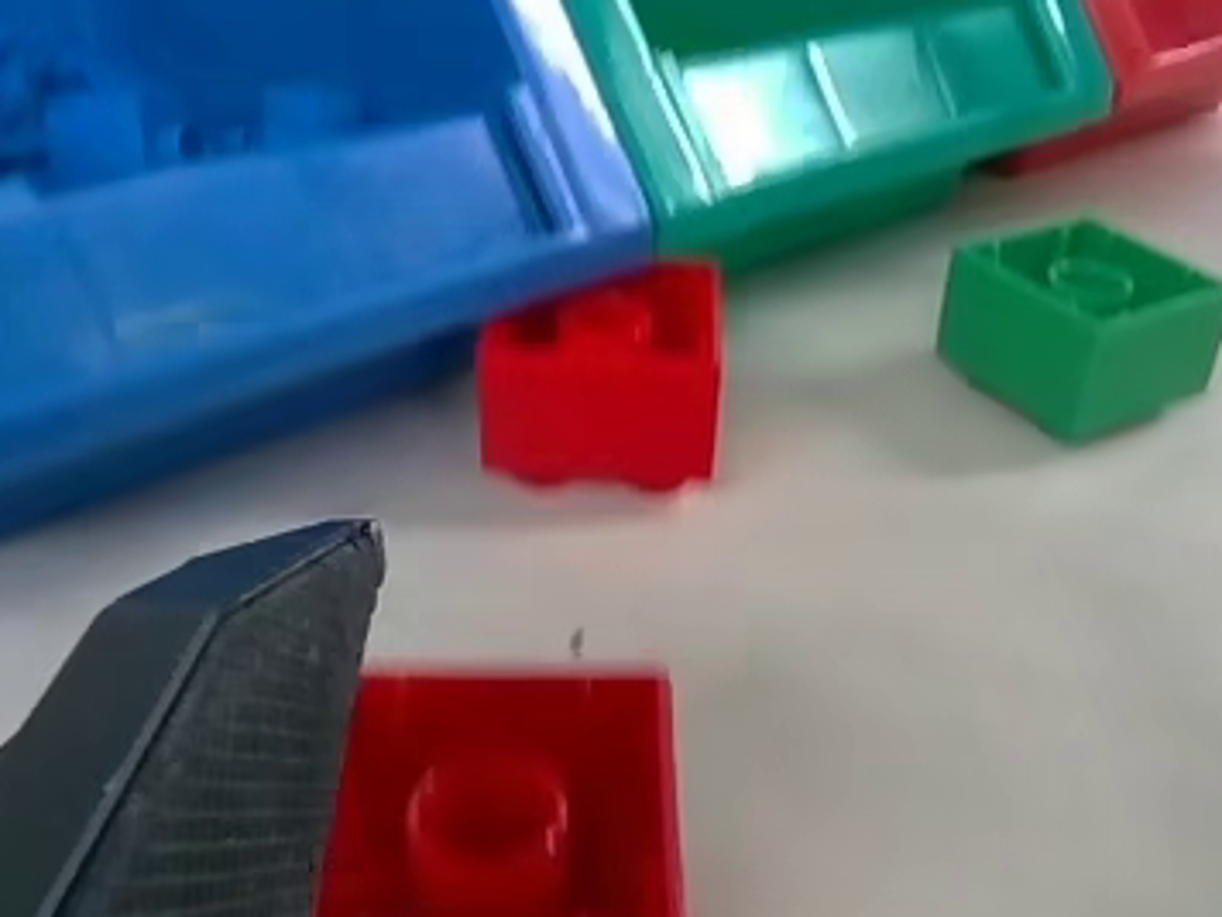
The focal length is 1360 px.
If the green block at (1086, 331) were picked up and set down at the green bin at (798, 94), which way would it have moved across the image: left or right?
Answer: left
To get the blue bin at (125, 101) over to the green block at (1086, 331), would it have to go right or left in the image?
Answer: right
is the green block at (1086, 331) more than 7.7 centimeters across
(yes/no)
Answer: No
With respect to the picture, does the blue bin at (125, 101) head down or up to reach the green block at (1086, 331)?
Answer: down
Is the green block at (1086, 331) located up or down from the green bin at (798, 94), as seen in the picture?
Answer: down
